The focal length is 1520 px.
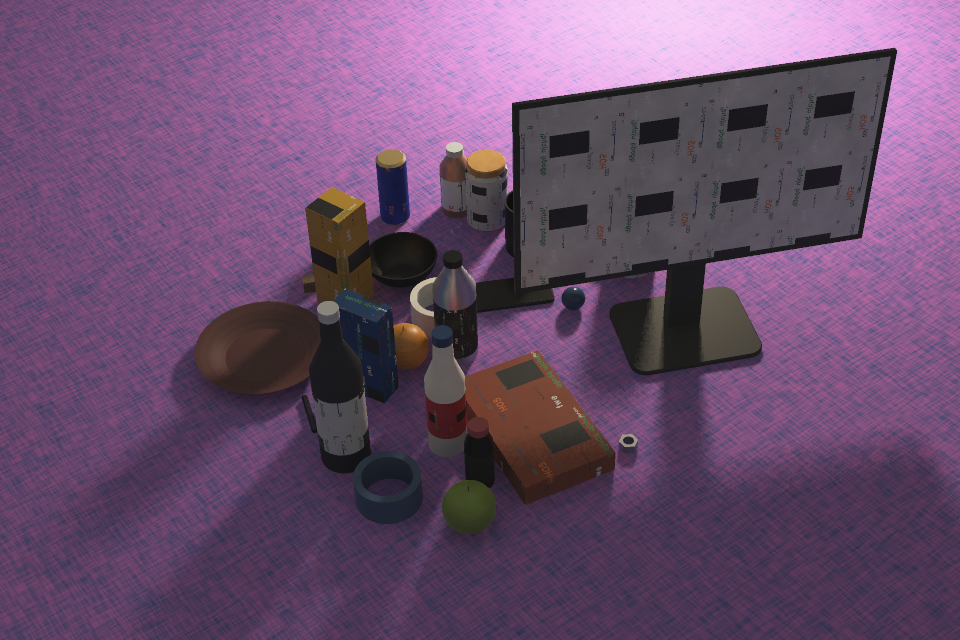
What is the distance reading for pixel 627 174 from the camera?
2238mm

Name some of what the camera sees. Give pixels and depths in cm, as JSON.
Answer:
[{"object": "can", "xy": [393, 187], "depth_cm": 265.2}, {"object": "phone", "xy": [505, 296], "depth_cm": 255.4}]

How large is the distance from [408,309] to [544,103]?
0.555 m

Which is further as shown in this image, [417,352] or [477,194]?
[477,194]

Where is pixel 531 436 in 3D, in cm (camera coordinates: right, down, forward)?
(7.7, 17.4, 227.5)

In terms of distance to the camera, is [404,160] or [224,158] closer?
[404,160]

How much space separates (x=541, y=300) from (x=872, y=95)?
2.097ft

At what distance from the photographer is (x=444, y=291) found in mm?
2352

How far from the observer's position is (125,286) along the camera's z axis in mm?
2609

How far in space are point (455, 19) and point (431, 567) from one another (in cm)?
145.3

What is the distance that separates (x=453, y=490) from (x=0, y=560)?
657mm

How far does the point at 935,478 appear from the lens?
88.47 inches

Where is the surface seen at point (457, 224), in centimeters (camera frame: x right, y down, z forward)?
(-4.0, -17.0, 271.1)

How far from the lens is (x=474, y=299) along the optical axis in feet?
7.801

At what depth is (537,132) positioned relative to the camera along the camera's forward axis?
2.152 meters

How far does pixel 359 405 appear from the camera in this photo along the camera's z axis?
2208 millimetres

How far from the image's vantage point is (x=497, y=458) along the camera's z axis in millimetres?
2279

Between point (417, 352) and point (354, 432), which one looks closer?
point (354, 432)
